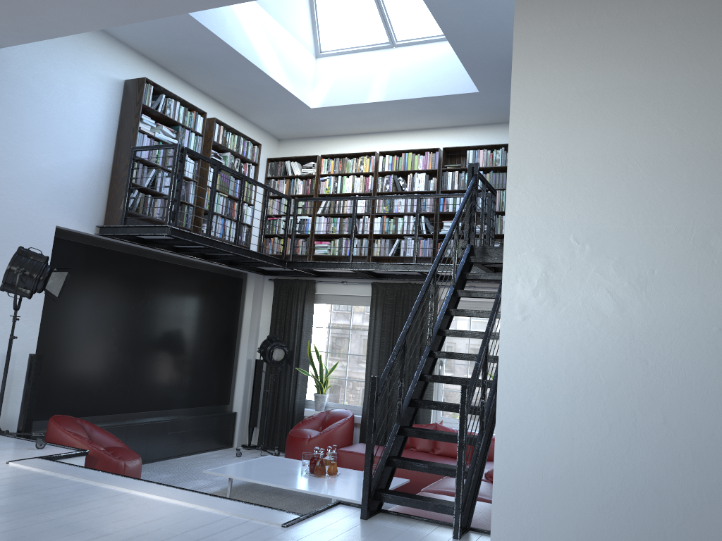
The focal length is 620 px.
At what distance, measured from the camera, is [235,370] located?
28.8ft

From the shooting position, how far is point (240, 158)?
830 cm

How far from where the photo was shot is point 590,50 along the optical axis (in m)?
3.17

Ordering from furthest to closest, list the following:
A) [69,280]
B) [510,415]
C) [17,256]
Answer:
1. [69,280]
2. [17,256]
3. [510,415]

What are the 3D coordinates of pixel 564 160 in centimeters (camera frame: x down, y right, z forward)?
(-43, 102, 312)

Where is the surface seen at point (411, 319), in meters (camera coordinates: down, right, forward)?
(0.52, 0.35, 4.36)

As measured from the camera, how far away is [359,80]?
792 cm

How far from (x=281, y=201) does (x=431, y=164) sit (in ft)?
7.51

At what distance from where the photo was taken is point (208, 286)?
823cm

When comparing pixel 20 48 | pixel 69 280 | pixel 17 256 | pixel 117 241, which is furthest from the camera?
pixel 117 241

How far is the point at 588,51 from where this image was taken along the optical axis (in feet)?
10.4

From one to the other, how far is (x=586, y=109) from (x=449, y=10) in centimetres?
283

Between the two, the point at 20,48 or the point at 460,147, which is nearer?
the point at 20,48

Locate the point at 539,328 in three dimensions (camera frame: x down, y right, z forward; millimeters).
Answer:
(403, 865, 3025)

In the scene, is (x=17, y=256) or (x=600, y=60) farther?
(x=17, y=256)

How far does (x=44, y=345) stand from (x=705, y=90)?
19.1 ft

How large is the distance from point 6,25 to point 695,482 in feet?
18.4

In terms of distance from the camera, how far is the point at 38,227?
5808 millimetres

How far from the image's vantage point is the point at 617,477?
9.10 ft

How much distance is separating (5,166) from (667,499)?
5.56 meters

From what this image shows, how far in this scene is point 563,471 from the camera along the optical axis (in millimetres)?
2870

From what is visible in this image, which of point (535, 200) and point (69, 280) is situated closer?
point (535, 200)

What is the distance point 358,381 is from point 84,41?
17.2 feet
